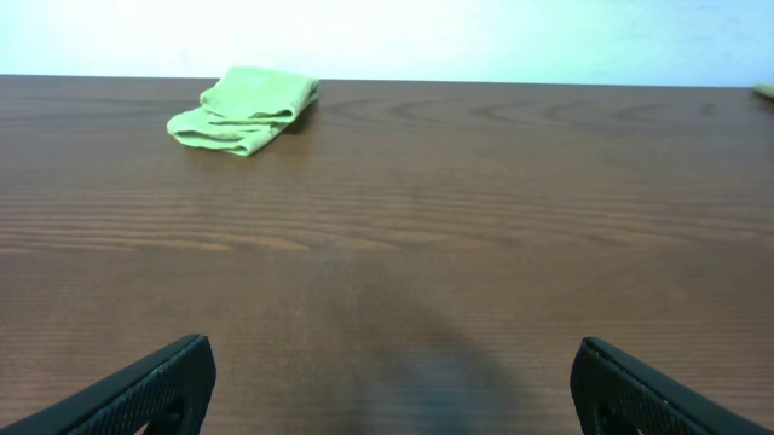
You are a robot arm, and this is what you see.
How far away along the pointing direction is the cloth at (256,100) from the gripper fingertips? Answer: Roughly 15.6 inches.
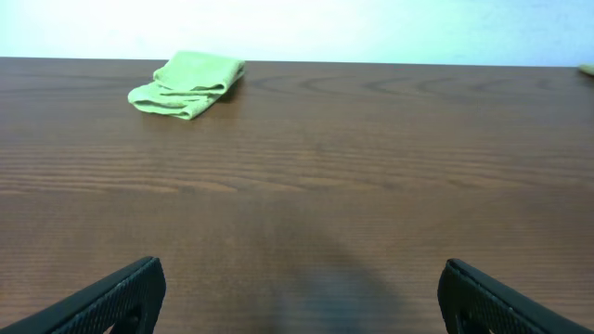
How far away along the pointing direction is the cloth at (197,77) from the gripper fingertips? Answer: Roughly 15.6 inches.
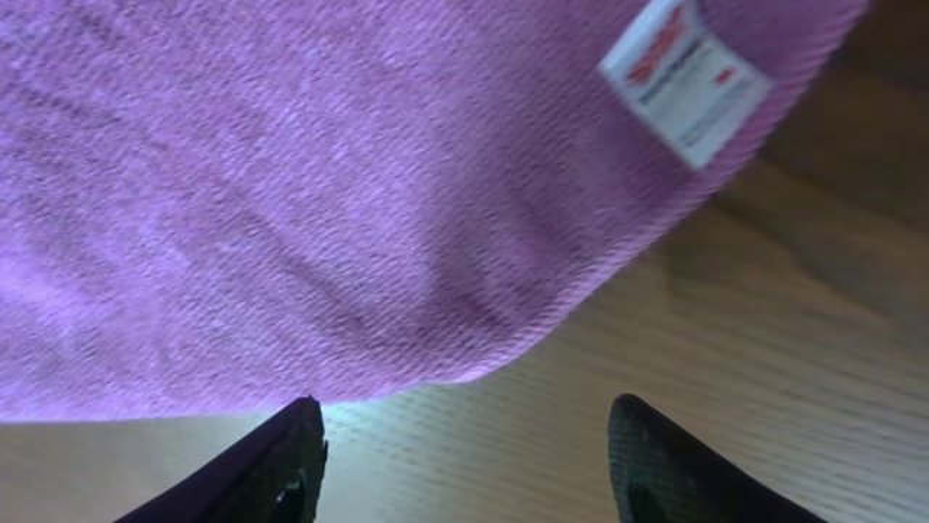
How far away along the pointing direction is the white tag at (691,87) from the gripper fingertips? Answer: Roughly 1.5 inches.
